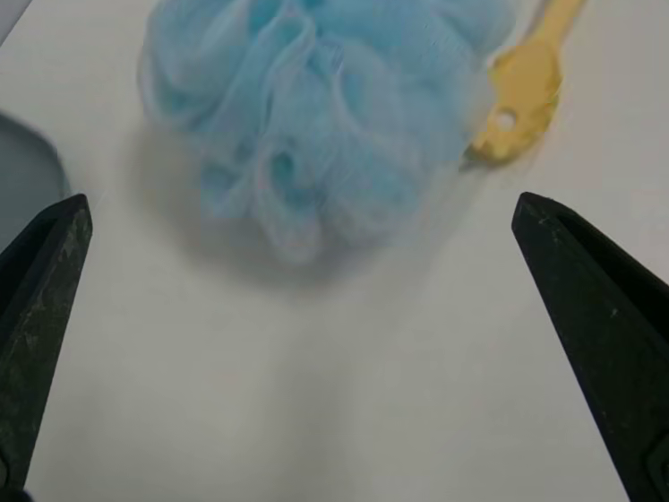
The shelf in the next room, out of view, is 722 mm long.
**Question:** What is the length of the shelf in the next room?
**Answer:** 722 mm

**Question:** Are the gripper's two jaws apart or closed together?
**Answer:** The two jaws are apart.

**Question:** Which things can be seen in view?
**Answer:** Blue mesh pouf, yellow utensil-like object, grey object, dark gripper jaws, pale surface

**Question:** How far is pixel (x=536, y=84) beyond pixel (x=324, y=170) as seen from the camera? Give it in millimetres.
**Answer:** 74mm.

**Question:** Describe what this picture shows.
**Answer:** A light-blue mesh pouf lies on a pale surface beside a yellow utensil-like object, with a grey object at the left and dark gripper jaws on both sides.

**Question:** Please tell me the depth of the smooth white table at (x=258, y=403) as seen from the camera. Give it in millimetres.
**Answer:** 263mm.

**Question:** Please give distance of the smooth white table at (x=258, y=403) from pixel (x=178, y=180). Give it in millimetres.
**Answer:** 122mm.

